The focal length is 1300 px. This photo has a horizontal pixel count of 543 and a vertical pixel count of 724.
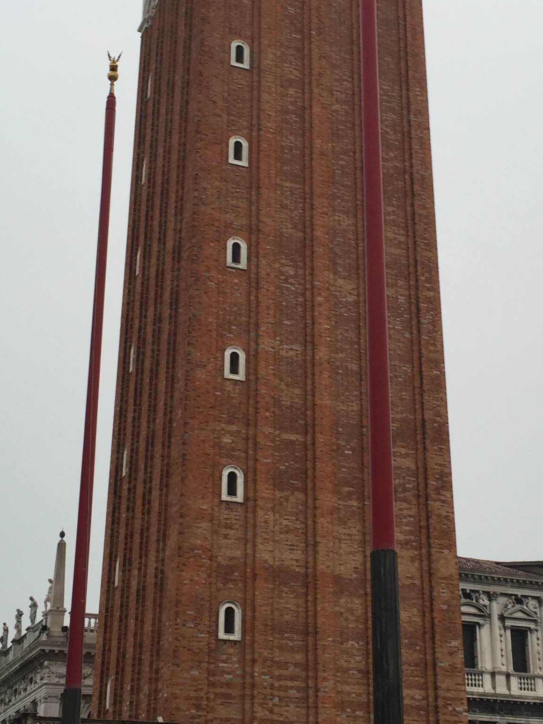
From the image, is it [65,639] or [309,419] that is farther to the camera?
[65,639]

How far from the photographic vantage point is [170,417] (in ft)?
138

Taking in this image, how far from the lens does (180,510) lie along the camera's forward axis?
38568 mm

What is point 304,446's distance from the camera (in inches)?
1628

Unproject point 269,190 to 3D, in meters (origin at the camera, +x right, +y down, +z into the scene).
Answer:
(-0.05, -5.80, 44.24)

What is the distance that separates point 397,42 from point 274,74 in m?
6.00

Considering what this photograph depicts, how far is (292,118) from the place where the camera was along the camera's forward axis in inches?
1815

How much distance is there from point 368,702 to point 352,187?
18067 millimetres

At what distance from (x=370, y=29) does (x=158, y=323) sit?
25291mm

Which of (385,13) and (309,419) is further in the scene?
(385,13)

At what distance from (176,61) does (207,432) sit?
54.7 feet

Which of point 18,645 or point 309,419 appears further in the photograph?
point 18,645

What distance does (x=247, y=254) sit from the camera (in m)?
43.0

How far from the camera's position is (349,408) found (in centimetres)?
4287

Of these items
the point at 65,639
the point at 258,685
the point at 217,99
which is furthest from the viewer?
the point at 65,639

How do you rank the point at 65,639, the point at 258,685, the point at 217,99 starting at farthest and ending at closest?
the point at 65,639 > the point at 217,99 > the point at 258,685

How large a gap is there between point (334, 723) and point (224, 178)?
17.9 metres

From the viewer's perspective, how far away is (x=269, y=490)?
1574 inches

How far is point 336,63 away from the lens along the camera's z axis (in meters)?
48.0

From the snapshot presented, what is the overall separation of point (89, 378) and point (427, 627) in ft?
61.7

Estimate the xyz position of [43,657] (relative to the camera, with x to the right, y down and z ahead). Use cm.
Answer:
(-1020, 1322, 5894)

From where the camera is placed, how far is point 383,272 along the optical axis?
1986cm

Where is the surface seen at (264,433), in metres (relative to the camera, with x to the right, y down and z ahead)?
(-0.20, 2.22, 40.62)
